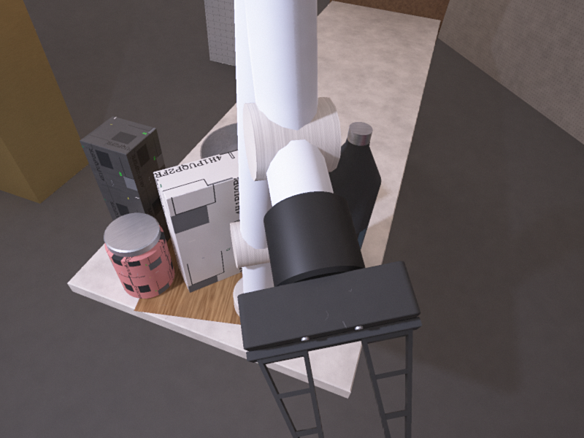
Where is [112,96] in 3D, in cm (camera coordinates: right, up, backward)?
(-118.6, 80.6, -248.2)

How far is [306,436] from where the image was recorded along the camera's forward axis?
1177 mm

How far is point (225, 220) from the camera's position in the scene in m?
0.573

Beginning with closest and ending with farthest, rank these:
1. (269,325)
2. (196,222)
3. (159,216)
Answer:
1. (269,325)
2. (196,222)
3. (159,216)

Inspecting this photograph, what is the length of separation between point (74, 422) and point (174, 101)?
1.938m

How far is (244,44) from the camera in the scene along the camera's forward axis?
27.3 centimetres

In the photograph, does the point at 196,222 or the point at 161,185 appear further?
the point at 196,222

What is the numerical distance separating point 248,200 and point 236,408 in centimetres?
103.2

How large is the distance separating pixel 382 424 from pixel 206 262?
17.46 inches

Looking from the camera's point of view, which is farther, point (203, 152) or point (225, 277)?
point (203, 152)

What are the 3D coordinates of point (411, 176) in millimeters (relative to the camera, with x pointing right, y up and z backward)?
(665, 238, -2098)

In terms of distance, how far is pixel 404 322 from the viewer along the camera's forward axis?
0.242 m

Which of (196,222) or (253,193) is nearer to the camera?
(253,193)

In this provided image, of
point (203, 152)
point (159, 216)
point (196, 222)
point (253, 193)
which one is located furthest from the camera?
point (203, 152)

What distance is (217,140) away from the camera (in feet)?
3.017

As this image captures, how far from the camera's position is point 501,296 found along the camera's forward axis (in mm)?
1584

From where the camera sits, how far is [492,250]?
5.757 ft

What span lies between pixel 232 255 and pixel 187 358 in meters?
0.846

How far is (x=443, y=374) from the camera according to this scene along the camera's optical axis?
52.67 inches

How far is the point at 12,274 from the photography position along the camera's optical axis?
1.512 meters

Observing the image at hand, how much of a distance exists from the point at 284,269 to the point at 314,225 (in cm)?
3.5

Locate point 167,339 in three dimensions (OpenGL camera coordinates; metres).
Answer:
(-0.452, -0.436, -1.367)

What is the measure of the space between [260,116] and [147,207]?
1.349 feet
